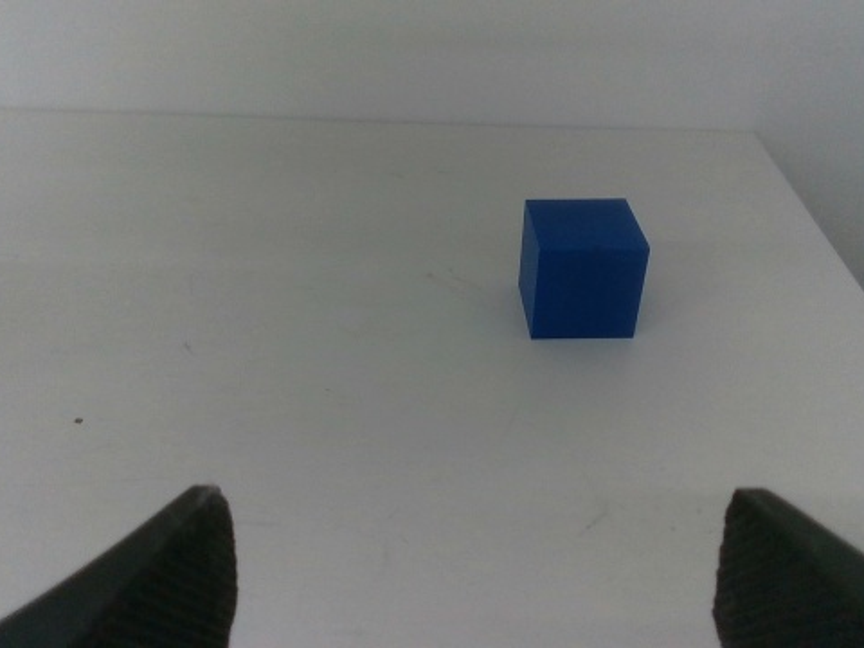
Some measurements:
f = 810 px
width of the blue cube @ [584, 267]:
6 cm
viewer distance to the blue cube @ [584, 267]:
38 cm
